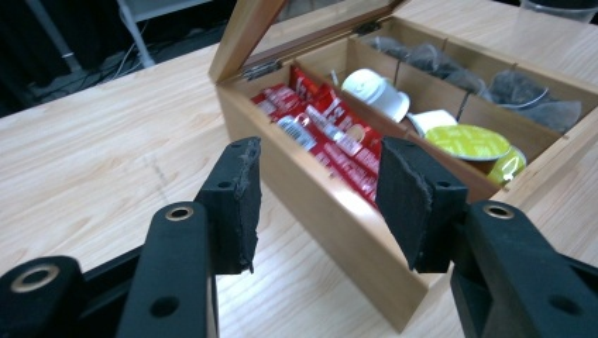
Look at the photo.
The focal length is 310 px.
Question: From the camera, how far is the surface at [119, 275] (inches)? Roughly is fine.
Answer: Approximately 3 inches

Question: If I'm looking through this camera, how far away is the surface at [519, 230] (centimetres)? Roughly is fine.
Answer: Approximately 6 centimetres

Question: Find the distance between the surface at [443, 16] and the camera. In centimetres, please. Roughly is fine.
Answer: Approximately 53 centimetres

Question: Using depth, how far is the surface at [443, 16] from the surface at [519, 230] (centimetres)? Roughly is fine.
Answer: Approximately 58 centimetres

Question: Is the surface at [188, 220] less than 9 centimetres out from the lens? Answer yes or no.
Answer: Yes

